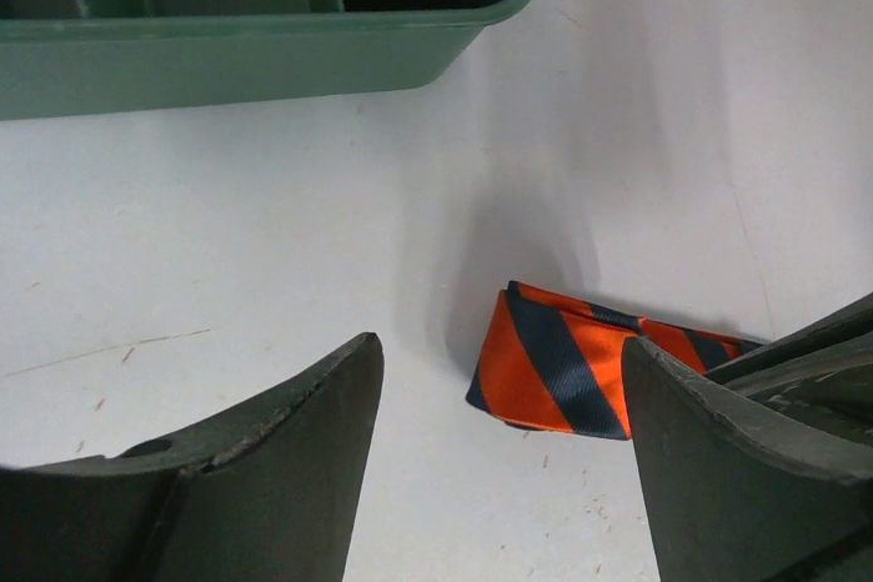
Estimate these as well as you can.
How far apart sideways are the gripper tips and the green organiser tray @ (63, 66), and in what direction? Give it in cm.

It's 11.5 cm to the left.

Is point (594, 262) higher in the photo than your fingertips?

Yes.

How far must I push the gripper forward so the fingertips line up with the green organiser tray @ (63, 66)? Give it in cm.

It's 5.4 cm.

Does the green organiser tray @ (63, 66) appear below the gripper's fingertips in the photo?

No.

